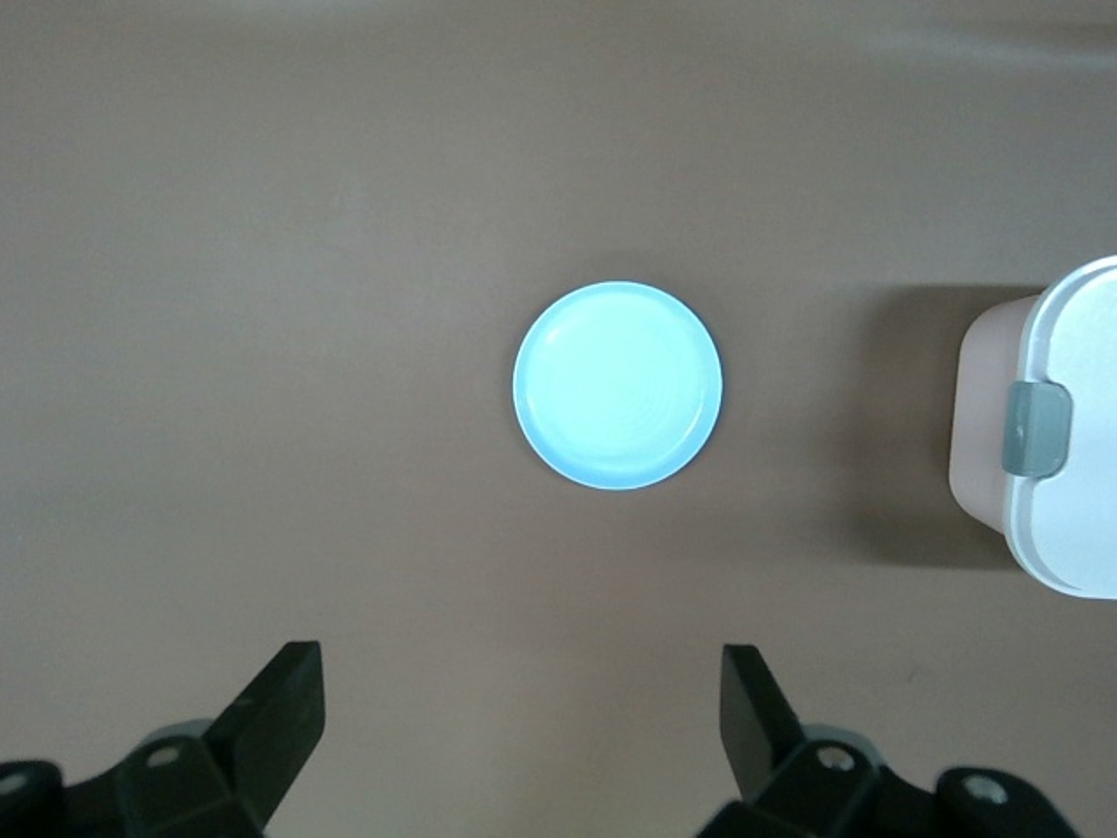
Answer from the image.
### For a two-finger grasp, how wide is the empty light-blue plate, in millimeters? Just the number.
187

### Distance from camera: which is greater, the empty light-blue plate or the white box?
empty light-blue plate

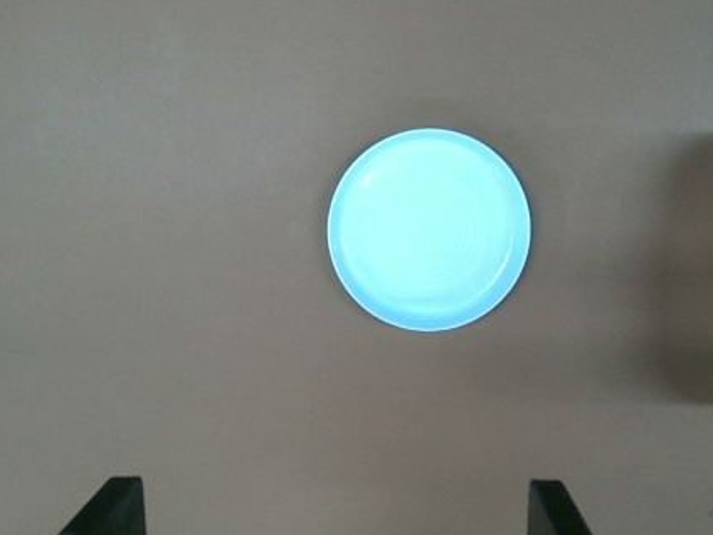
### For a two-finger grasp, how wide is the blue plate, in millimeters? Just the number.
186

